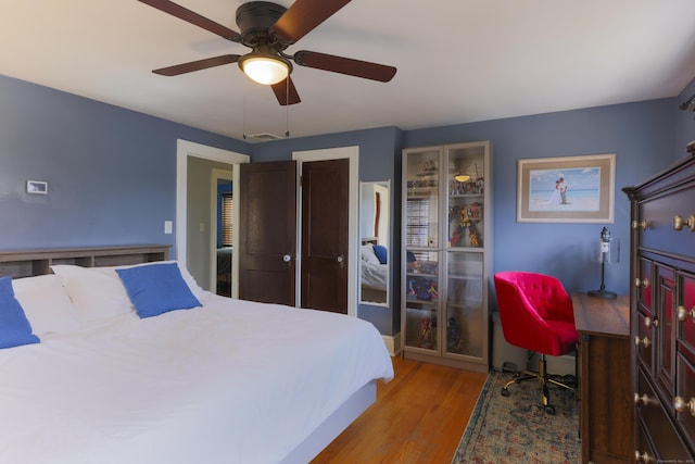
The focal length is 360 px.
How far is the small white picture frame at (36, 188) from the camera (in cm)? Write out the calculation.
Edges: (26, 186), (47, 188)
Actual size: about 16.2 cm
Size in the image = sqrt((47 - 26)^2 + (188 - 186)^2) = 21 px
Distance from the camera = focal length * actual size / size in the image = 360 * 16.2 / 21 = 277.7 cm
